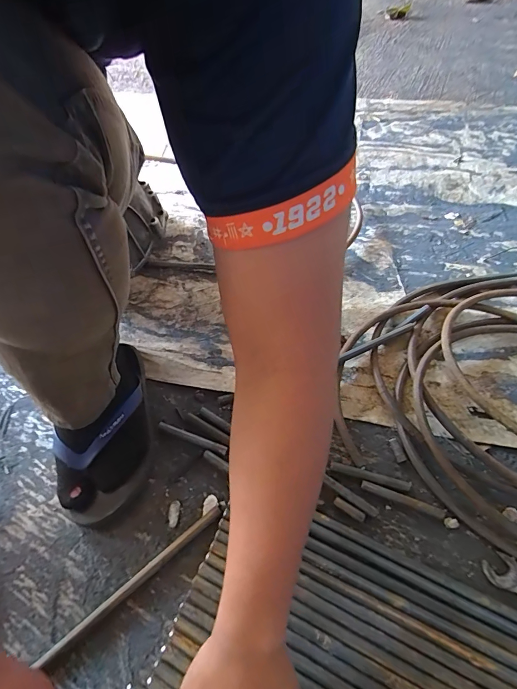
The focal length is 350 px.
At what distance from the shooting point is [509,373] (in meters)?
0.487

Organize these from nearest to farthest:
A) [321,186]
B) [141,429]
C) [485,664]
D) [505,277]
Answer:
[321,186] → [485,664] → [141,429] → [505,277]

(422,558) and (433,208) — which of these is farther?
(433,208)

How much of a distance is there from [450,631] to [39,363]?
1.412ft

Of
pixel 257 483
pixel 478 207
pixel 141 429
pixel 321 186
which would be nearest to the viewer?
pixel 321 186

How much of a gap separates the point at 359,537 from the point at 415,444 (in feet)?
0.435

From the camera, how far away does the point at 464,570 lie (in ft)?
1.183

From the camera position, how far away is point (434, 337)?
0.513 meters

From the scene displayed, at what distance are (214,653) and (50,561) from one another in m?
0.229

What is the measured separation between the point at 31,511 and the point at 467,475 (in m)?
0.513

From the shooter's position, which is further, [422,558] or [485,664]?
[422,558]

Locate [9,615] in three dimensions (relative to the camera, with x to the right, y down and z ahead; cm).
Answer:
(-25.6, 27.8, 36.3)

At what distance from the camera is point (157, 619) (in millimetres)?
355

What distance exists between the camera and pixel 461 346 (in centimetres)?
52.9

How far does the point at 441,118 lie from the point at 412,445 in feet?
3.099

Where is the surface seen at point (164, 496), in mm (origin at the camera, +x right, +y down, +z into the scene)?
(-113, 183, 427)

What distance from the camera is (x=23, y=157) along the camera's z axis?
0.477ft

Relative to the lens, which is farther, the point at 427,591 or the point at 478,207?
the point at 478,207

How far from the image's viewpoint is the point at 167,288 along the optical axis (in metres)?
0.649

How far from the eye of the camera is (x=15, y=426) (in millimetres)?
495

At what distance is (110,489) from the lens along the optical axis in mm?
425

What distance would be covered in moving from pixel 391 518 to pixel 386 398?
14.6cm

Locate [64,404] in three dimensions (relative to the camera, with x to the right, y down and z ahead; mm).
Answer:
(-188, 58, 343)
